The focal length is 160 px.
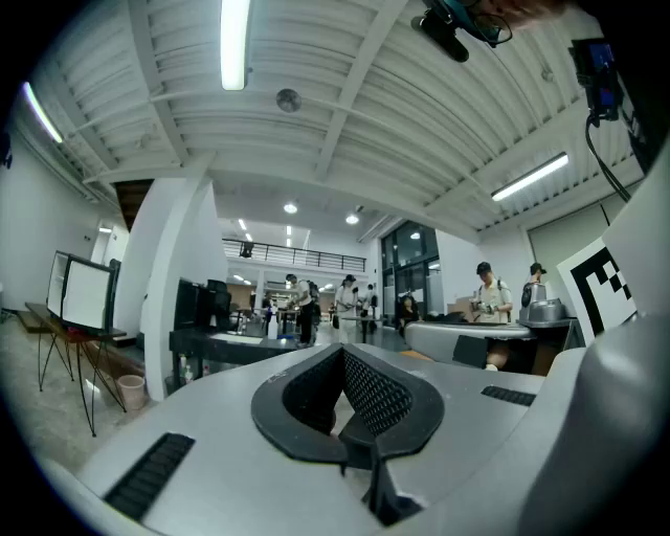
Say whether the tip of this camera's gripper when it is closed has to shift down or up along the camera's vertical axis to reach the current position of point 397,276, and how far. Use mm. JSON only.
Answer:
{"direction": "down", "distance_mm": 386}

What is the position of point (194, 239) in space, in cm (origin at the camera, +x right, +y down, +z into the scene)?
(-270.3, -50.7, 231.3)

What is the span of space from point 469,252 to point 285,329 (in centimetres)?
476.2

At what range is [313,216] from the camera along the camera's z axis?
7.412 metres

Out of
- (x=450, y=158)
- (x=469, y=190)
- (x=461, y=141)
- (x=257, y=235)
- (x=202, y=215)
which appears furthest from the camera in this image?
(x=257, y=235)

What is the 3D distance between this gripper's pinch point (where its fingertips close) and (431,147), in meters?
2.054

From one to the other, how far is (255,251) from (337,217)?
427.6 cm

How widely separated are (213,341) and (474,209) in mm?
3961

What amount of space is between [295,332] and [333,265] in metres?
3.722

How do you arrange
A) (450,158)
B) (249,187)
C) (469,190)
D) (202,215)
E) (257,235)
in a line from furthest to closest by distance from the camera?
1. (257,235)
2. (249,187)
3. (202,215)
4. (469,190)
5. (450,158)

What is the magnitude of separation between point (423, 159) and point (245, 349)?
2559 mm

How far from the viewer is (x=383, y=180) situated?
1.982 meters

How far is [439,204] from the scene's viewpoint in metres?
2.215

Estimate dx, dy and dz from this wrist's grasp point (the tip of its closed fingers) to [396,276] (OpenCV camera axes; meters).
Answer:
(2.340, 0.382, 6.245)

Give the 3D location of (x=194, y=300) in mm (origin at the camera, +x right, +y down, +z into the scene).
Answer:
(-2048, 488, 1742)

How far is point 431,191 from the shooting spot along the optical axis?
2074mm

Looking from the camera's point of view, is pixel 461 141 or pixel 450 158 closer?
pixel 461 141

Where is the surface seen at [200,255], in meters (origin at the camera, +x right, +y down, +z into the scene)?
(-2.864, -0.216, 2.642)

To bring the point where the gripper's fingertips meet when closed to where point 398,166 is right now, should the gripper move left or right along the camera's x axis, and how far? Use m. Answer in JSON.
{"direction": "right", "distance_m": 0.719}

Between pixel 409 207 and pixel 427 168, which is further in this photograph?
pixel 409 207

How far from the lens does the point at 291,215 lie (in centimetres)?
709.9

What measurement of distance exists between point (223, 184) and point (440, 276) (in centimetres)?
887.7

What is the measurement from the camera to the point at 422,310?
494.7 cm

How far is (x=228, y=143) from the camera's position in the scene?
134.2 centimetres

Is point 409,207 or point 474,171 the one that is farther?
point 409,207

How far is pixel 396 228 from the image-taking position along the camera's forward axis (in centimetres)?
678.1

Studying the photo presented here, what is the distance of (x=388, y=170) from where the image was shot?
1796mm
